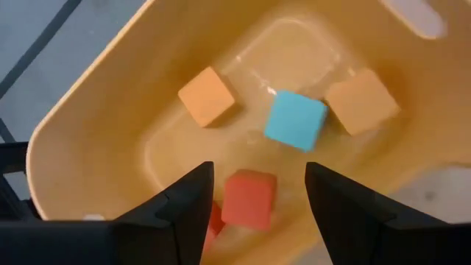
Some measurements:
> Would turning the camera left swing it away from or toward the yellow bin at <87, 140>?
toward
> If I poke the yellow bin at <87, 140> on its right side, will it slide toward the centre of the photo?
no
